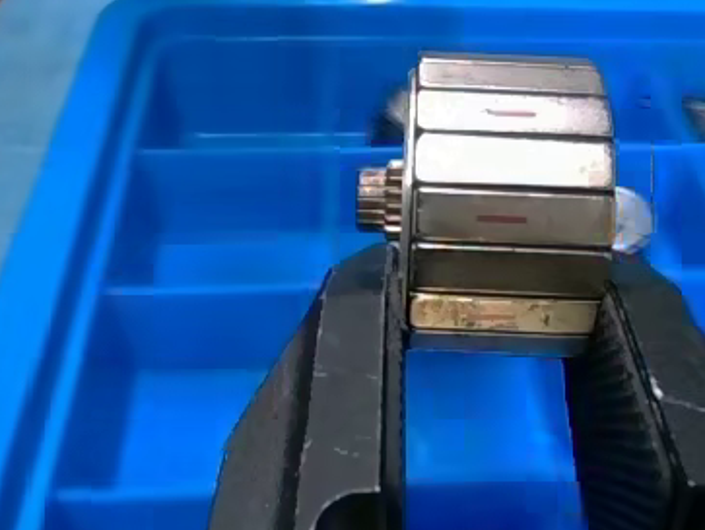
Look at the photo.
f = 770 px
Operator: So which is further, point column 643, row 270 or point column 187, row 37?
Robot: Point column 187, row 37.
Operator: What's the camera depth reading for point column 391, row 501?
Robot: 2.5 inches.
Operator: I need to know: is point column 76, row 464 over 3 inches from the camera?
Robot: Yes.
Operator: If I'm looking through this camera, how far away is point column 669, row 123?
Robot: 9.2 inches.
